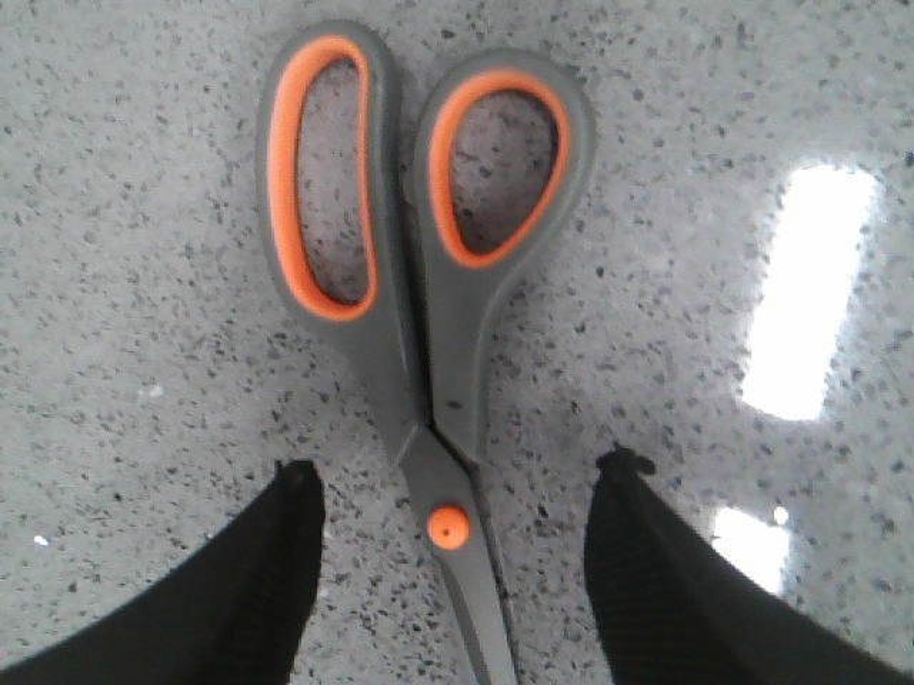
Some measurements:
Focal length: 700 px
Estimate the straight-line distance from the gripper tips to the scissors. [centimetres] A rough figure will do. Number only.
5
